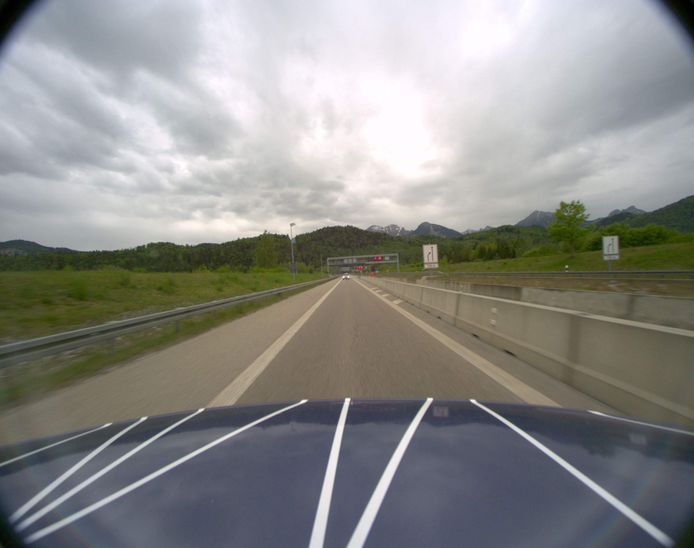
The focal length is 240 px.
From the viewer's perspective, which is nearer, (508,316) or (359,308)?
(508,316)

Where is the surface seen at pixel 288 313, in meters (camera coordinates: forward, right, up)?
(10.94, -2.68, -1.64)

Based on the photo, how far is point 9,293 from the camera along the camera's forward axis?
333 inches

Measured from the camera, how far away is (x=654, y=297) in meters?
5.63

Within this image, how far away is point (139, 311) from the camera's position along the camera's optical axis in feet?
34.1

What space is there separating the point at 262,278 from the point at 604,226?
43.9m

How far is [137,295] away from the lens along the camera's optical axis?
12.2 meters

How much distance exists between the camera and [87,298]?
984 centimetres

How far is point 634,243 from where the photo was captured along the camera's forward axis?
27.0 m

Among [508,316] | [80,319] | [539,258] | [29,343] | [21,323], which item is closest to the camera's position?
[508,316]

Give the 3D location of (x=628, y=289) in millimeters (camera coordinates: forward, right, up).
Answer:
(6721, 7720, -363)

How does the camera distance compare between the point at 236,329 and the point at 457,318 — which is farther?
the point at 236,329

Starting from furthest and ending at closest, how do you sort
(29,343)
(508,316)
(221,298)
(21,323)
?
(221,298) > (21,323) > (29,343) > (508,316)

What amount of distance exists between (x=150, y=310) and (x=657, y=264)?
35.2 meters

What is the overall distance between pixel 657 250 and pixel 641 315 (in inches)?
1068

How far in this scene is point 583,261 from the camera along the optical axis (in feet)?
89.7

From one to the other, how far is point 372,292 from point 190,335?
15001mm

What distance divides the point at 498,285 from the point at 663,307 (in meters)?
6.44

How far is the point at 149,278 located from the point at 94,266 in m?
7.59

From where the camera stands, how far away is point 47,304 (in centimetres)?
851

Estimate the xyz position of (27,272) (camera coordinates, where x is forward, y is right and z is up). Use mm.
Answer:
(10402, -13707, 196)

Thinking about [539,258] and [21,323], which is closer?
[21,323]

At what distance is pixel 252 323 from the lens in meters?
8.82
